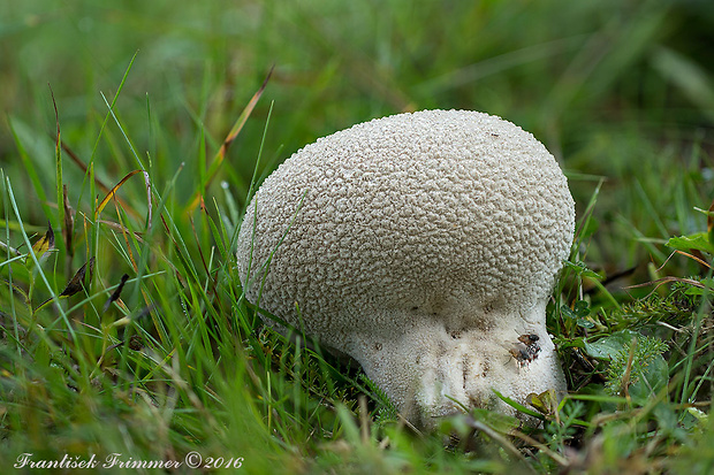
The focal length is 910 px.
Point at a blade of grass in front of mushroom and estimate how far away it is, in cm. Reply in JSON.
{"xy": [252, 182], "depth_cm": 24.6}
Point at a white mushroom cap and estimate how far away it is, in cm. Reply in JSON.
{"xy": [417, 255], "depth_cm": 21.9}
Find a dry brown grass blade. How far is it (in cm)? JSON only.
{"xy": [230, 140], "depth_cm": 28.0}
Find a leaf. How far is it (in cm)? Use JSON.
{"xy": [609, 344], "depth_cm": 22.9}
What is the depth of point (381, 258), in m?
0.220
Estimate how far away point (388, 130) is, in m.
0.228
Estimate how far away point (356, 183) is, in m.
0.220
